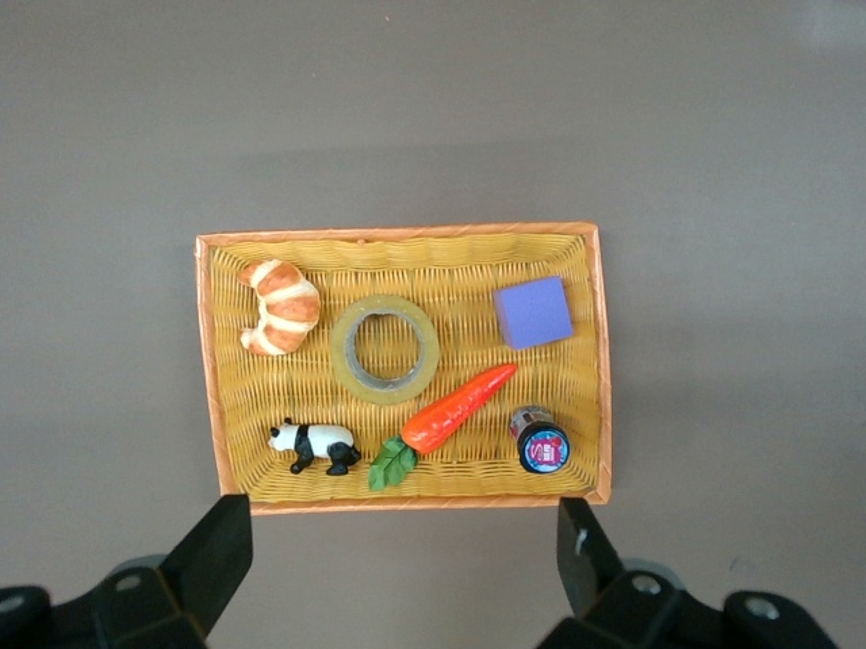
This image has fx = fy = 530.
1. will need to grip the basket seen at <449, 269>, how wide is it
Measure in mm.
279mm
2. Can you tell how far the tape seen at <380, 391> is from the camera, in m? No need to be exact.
0.53m
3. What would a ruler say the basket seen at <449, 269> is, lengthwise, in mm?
398mm
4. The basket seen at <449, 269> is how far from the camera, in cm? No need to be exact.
57cm
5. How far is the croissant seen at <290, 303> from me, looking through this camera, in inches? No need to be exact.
21in
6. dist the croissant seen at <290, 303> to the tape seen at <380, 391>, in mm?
127mm
